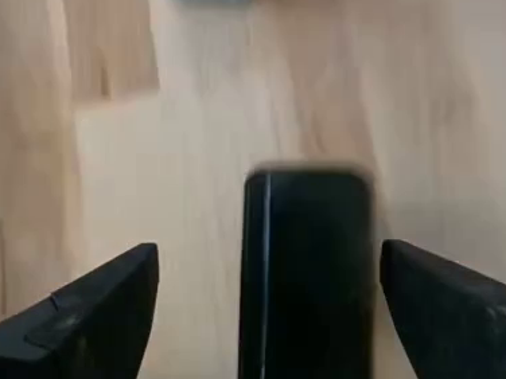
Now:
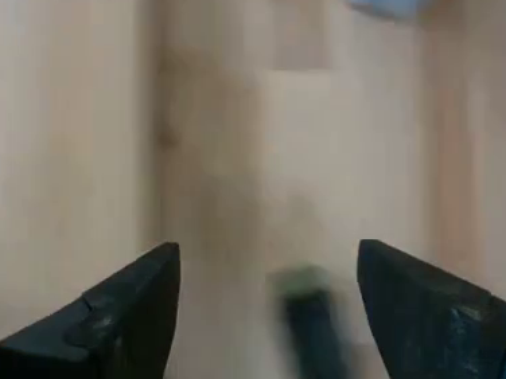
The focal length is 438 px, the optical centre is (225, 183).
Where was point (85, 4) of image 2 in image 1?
out of view
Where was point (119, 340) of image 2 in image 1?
on the gripper
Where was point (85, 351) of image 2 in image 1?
on the gripper
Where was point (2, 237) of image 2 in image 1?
out of view
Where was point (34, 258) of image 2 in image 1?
out of view
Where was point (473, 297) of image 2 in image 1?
on the gripper
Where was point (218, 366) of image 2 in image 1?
out of view
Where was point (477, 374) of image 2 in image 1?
on the gripper
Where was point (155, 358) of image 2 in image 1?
on the gripper
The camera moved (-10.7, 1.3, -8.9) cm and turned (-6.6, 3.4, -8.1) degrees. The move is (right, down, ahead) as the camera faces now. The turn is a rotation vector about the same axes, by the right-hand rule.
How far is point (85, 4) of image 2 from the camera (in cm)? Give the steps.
Match in image 1: out of view, so can't triangulate
Depth ≈ 25.4 cm
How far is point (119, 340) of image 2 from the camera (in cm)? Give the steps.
Match in image 1: it moves with the camera, so can't triangulate
Depth ≈ 6.4 cm
